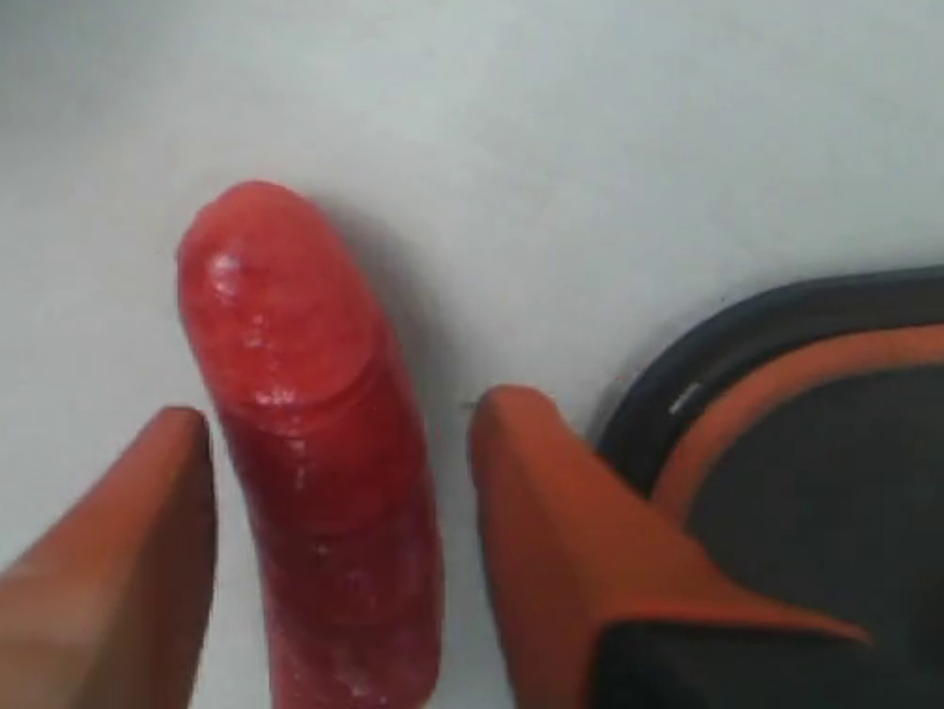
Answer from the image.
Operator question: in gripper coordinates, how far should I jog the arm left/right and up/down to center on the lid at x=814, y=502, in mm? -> 83 millimeters right, 32 millimeters down
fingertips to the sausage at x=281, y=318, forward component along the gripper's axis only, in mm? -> 6 millimeters
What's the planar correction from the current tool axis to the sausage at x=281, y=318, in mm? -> 10 millimeters left, 20 millimeters up
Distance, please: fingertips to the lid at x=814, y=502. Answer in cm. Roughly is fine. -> 10 centimeters
